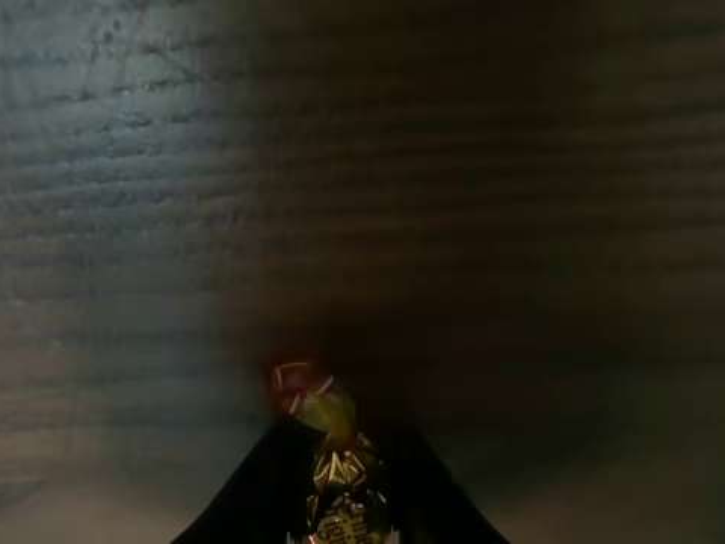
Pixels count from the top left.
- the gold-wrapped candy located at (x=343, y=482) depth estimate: 3.3 in.
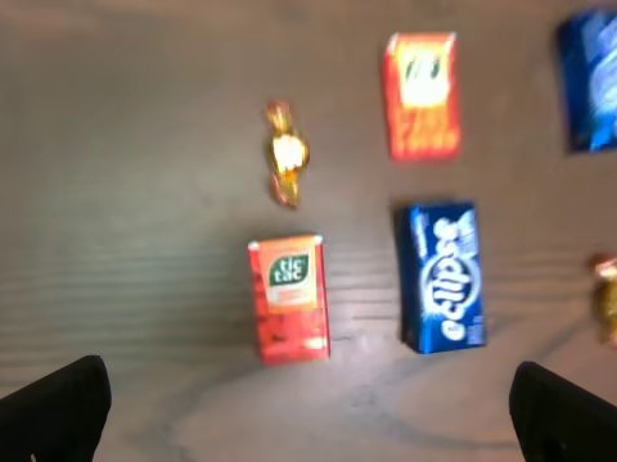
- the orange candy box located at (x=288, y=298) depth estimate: 8.3 in.
